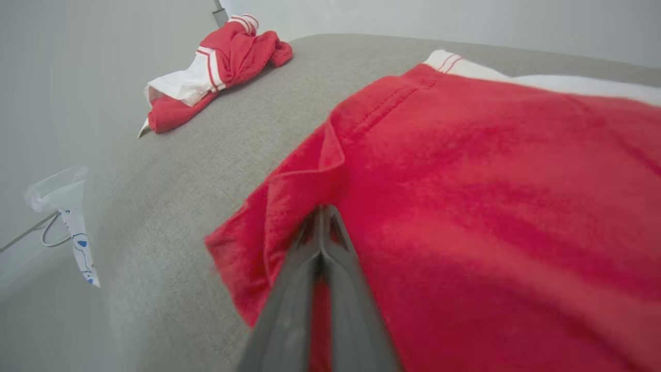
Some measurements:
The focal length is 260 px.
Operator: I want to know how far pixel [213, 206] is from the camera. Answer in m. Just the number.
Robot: 0.181
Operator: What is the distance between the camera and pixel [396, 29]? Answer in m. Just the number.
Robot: 0.487
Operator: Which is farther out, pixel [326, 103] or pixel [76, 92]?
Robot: pixel [76, 92]
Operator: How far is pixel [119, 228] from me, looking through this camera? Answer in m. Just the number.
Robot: 0.210
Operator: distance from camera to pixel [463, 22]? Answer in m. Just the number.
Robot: 0.402
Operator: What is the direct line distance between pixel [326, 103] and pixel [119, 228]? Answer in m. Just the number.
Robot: 0.210
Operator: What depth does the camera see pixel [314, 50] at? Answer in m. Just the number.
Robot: 0.351
